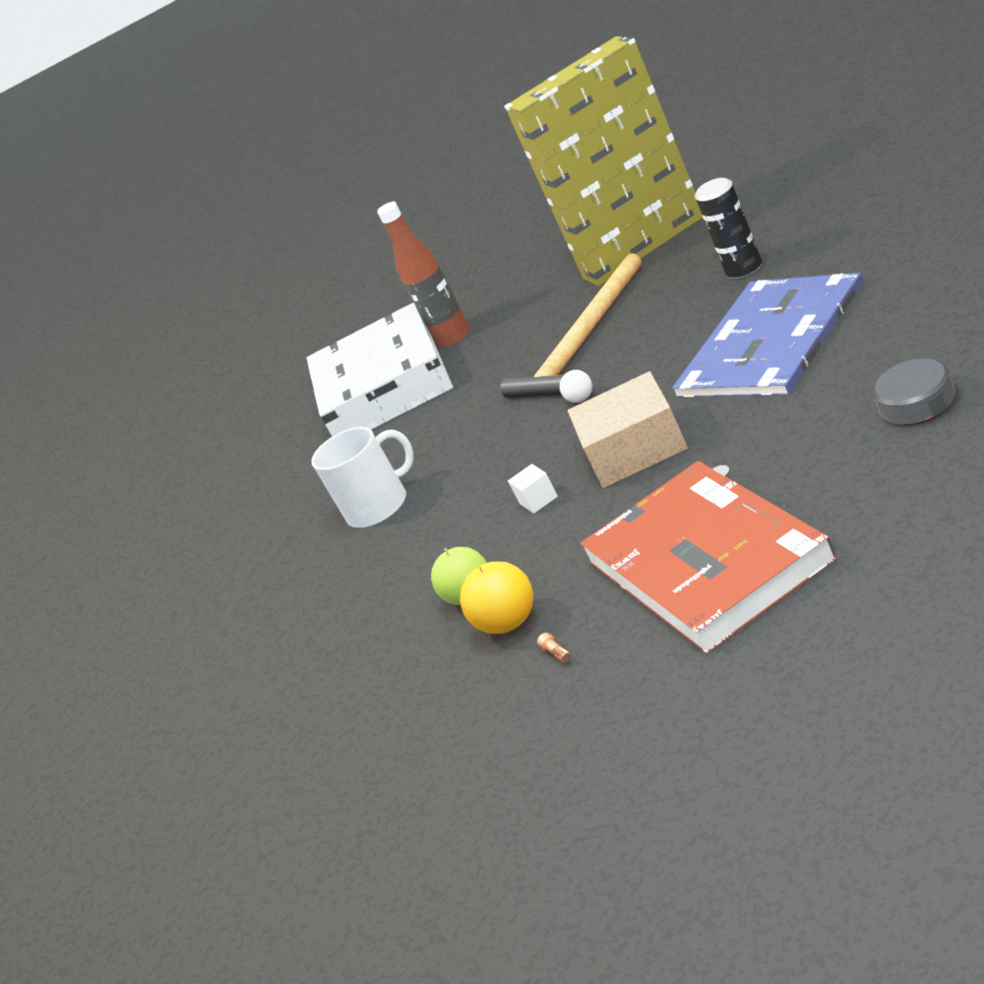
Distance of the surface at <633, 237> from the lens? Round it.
2.3 meters.
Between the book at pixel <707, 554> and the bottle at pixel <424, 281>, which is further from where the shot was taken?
The bottle.
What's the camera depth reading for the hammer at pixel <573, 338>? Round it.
2.1 meters.
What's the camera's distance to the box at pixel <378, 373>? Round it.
2.2 meters.
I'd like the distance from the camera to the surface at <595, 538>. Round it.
1.7 meters.
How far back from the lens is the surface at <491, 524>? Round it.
1.9 meters.
